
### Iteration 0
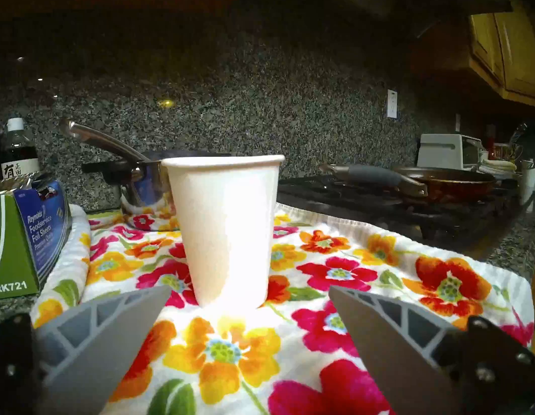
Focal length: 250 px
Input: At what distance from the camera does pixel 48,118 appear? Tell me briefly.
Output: Approximately 16.5 inches.
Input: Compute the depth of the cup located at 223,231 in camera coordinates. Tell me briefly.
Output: That's 5.8 inches.
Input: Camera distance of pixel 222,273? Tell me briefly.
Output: Depth: 6.2 inches.
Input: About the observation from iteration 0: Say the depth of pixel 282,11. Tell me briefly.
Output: Pixel 282,11 sits about 26.1 inches away.
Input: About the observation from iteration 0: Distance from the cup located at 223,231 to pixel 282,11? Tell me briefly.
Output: approx 30.8 inches

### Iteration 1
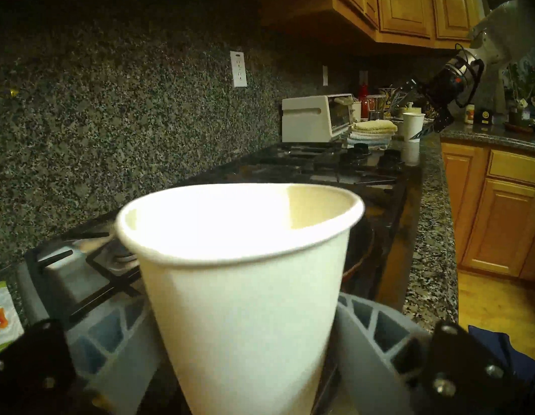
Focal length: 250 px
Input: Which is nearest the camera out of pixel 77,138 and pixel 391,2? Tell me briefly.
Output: Closer: pixel 77,138

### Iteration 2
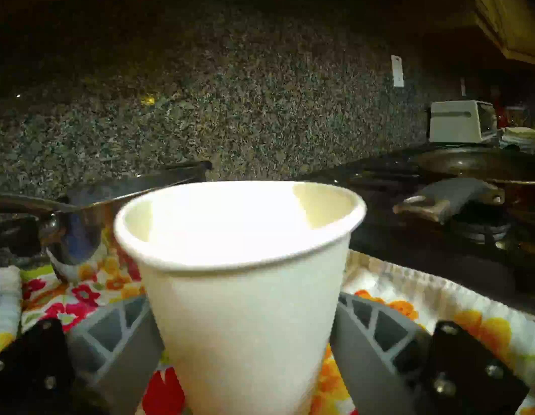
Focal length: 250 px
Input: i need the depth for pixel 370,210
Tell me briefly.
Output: Estimated at 12.4 inches.
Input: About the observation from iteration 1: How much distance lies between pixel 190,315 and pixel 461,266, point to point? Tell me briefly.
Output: 73.8 inches or so.
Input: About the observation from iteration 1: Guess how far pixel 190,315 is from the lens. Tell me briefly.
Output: Around 2.3 inches.

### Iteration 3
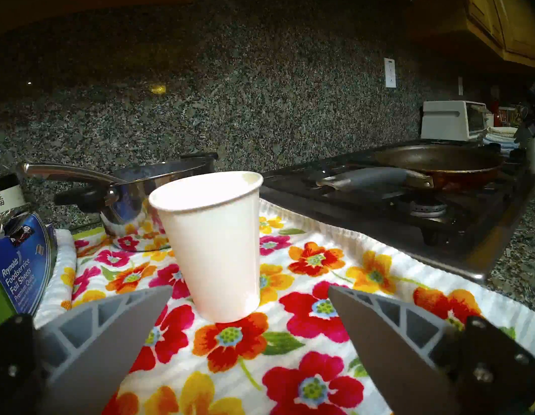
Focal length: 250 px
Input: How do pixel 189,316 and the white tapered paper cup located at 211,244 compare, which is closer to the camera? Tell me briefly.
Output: The white tapered paper cup located at 211,244 is closest.
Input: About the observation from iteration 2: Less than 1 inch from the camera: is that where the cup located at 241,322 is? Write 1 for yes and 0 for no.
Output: 0
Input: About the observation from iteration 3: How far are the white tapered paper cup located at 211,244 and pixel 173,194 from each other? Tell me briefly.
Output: 2.5 inches
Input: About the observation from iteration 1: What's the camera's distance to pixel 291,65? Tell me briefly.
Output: About 42.1 inches.
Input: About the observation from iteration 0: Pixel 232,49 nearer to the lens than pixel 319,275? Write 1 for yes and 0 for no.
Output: 0
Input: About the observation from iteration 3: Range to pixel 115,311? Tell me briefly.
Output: Approximately 3.1 inches.
